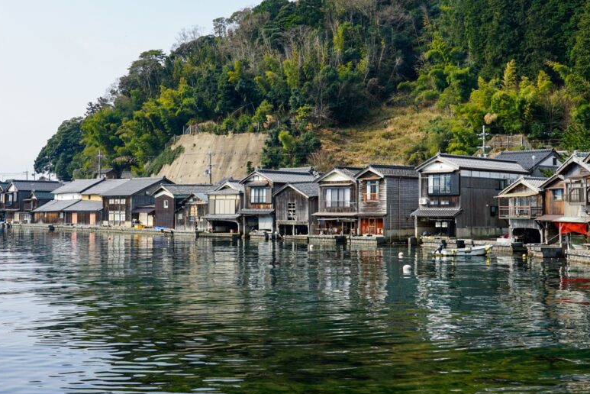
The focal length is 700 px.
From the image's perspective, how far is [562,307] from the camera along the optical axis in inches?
1031

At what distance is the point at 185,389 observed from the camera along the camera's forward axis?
47.3ft

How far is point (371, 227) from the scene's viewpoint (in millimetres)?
62497

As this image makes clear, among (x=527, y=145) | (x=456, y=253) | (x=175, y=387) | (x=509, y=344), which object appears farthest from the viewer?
(x=527, y=145)

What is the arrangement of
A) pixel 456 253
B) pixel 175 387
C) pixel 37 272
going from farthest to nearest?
pixel 456 253
pixel 37 272
pixel 175 387

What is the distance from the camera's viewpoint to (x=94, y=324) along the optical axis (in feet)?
72.1

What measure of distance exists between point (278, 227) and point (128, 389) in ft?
185

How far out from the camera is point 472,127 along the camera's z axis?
76554mm

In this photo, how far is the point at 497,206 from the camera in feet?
194

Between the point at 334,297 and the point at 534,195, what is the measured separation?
94.4ft

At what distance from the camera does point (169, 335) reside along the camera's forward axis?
2009cm

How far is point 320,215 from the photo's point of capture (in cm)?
6543

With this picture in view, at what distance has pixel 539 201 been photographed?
2060 inches

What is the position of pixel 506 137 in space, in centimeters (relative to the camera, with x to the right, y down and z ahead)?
(2234, -638, 7547)

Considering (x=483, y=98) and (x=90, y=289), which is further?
(x=483, y=98)

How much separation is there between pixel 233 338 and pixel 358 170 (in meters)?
44.4

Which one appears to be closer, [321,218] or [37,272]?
[37,272]

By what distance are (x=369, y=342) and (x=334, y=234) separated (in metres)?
44.6

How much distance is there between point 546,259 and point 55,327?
107 ft

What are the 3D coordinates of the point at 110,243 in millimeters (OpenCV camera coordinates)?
(-18079, 4525, 67756)

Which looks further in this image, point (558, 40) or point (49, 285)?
point (558, 40)

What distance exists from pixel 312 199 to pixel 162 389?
52.8 meters

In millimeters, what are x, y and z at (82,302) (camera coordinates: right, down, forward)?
(-8201, 4086, 26775)
